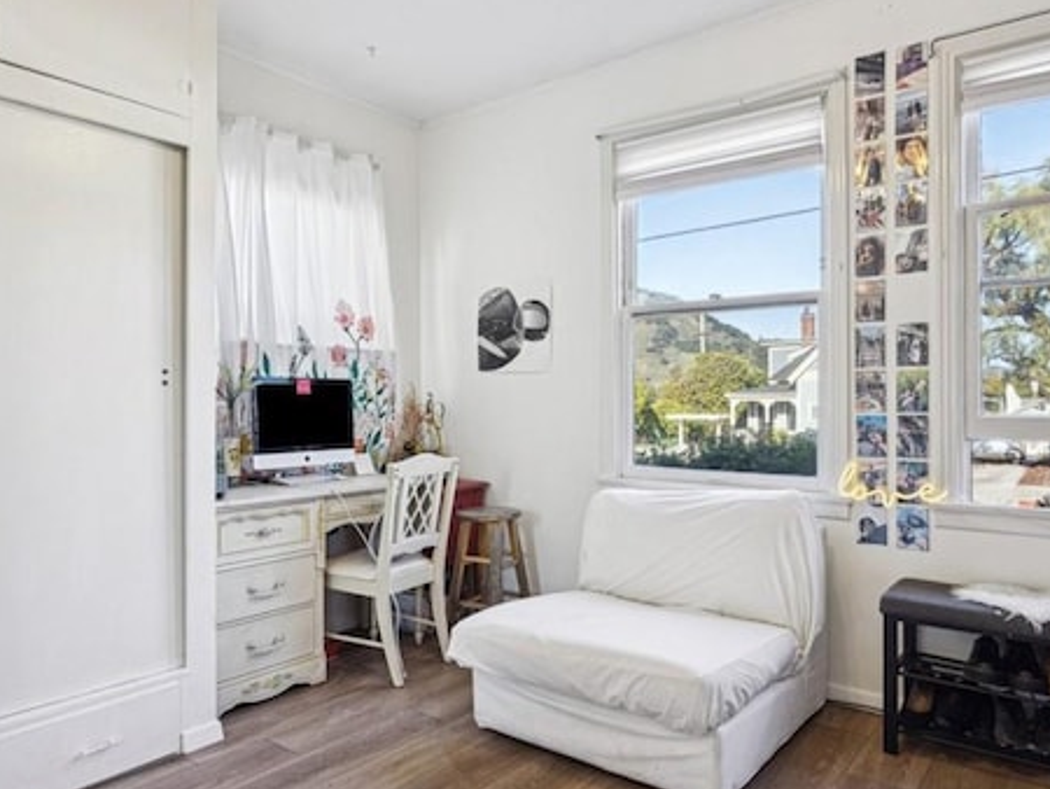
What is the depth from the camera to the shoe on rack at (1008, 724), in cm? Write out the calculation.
Edge pixels: (1011, 700), (1011, 749)
Actual size parallel to the image plane ~ 16.1 cm
Apparent size = 749 - 700 = 49 px
Focal length ~ 750 px
Distance = focal length * actual size / apparent size = 750 * 16.1 / 49 = 246.4 cm
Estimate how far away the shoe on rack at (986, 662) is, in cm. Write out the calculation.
Edge pixels: (984, 636), (984, 682)
Actual size parallel to the image plane ~ 15.4 cm
Apparent size = 682 - 636 = 46 px
Distance = focal length * actual size / apparent size = 750 * 15.4 / 46 = 251.1 cm
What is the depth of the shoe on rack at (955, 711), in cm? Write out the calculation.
Edge pixels: (934, 711), (983, 711)
Actual size parallel to the image plane ~ 16.7 cm
Apparent size = 983 - 934 = 49 px
Distance = focal length * actual size / apparent size = 750 * 16.7 / 49 = 255.6 cm
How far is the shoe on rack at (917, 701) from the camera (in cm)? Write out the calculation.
Edge pixels: (917, 679), (917, 722)
Actual size parallel to the image plane ~ 14.8 cm
Apparent size = 722 - 679 = 43 px
Distance = focal length * actual size / apparent size = 750 * 14.8 / 43 = 258.1 cm
